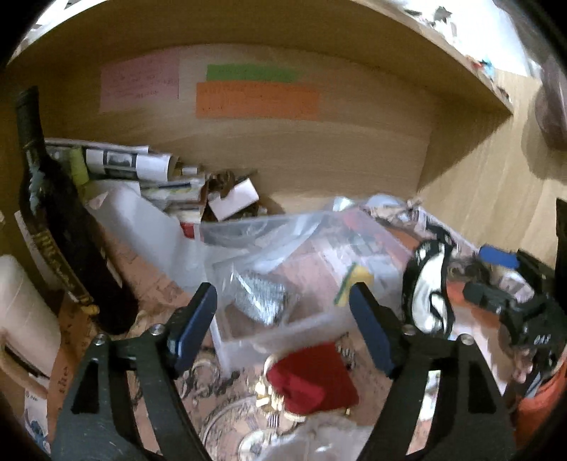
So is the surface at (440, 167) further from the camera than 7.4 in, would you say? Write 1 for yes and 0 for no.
1
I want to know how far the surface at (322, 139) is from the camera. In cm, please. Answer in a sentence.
Measured from the camera, the surface at (322, 139) is 37.8 cm away.
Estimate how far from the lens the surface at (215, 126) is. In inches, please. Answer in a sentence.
Relative to the camera, the surface at (215, 126) sits at a depth of 12.5 in.
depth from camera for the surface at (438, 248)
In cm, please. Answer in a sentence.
The range from the camera to the surface at (438, 248) is 20.6 cm.
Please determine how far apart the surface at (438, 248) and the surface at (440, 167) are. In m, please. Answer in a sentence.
The actual distance between the surface at (438, 248) and the surface at (440, 167) is close to 0.334 m.
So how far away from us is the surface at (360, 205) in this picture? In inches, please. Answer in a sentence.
The surface at (360, 205) sits 19.2 in from the camera.
